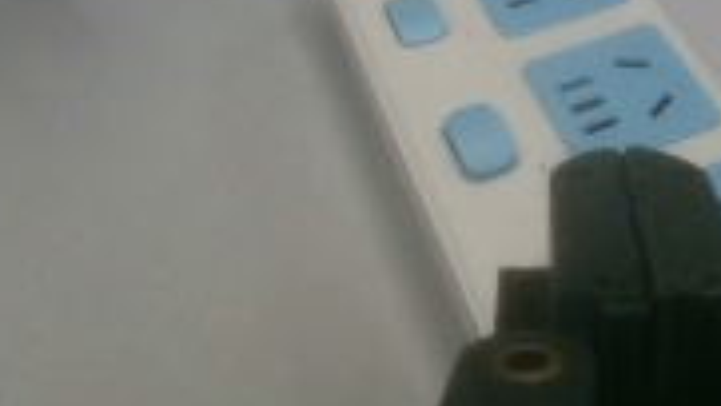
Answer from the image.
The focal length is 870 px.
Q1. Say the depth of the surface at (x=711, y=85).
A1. roughly 18.0 cm

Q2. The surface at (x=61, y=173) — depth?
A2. roughly 23.4 cm

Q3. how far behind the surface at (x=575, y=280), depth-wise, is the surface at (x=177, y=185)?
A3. roughly 14.3 cm

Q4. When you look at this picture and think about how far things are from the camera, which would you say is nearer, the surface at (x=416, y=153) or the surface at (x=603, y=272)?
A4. the surface at (x=603, y=272)

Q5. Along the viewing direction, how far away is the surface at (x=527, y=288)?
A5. roughly 9.0 cm

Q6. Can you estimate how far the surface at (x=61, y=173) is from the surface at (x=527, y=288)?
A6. roughly 17.1 cm

